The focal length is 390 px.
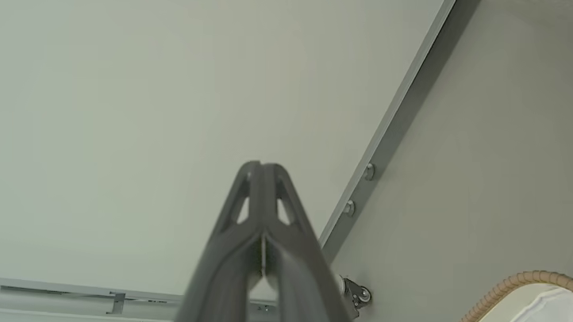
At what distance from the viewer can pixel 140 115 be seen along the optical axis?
645mm

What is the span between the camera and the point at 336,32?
63.9cm

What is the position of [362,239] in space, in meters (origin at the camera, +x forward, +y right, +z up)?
(0.885, 0.165, -0.174)

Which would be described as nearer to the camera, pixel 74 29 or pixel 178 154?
pixel 74 29

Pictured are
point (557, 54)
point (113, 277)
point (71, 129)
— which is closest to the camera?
point (557, 54)

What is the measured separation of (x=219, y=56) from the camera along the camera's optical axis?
24.41 inches

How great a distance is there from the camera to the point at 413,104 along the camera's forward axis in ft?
2.621

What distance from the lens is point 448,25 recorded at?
0.743m

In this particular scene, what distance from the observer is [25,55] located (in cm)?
54.4

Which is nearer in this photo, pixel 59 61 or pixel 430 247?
pixel 59 61

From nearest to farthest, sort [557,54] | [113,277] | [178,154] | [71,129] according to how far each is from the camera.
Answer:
[557,54] < [71,129] < [178,154] < [113,277]

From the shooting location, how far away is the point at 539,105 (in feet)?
1.817

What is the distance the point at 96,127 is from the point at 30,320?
0.389 meters

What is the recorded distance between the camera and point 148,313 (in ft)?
2.693

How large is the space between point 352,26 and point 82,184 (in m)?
0.557

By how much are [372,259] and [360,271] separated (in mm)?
48

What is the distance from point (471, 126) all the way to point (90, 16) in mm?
623

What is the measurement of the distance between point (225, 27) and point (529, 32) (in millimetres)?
451

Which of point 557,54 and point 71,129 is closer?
point 557,54

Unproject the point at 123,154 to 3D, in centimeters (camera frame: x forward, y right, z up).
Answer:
(67.6, -29.4, 1.1)

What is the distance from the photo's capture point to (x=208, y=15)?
581mm

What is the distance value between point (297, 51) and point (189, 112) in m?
0.212

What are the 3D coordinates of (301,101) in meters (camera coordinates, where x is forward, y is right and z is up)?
(0.697, 0.027, 0.107)
